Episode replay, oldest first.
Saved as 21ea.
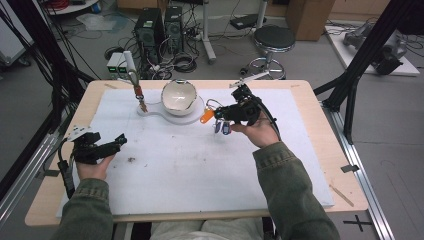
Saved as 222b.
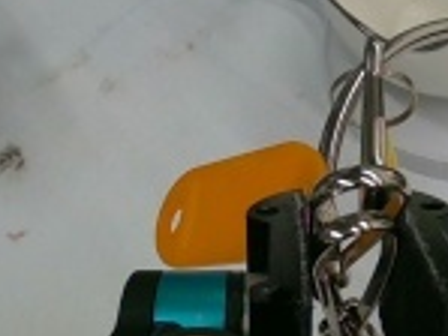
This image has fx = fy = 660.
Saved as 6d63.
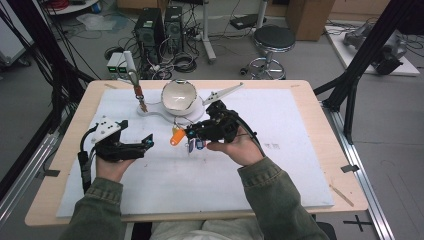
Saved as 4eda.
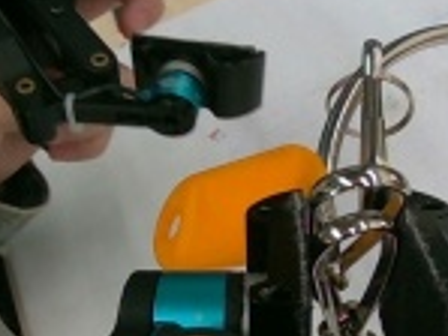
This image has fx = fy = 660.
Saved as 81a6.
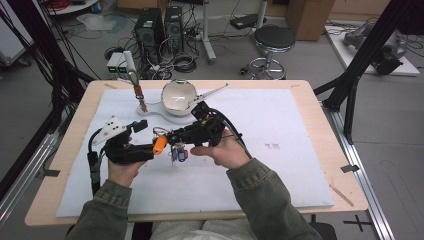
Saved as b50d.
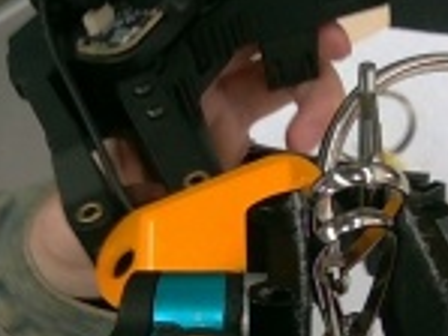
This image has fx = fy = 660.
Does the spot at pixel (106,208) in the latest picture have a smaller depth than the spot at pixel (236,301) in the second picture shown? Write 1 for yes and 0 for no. 0
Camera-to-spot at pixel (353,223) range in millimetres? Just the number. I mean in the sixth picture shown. 102
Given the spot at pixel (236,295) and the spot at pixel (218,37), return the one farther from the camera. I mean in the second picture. spot at pixel (218,37)
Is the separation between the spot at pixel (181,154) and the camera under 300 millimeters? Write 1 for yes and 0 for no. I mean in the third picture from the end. 0
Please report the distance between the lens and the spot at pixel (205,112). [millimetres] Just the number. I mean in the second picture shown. 375
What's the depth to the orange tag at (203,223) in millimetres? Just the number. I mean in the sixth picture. 129
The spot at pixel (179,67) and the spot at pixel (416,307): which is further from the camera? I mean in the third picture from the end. spot at pixel (179,67)
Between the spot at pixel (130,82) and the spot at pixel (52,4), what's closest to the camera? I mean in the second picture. spot at pixel (130,82)
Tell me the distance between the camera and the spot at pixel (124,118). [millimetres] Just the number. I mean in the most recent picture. 185
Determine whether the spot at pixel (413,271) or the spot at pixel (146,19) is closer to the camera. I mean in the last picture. spot at pixel (413,271)
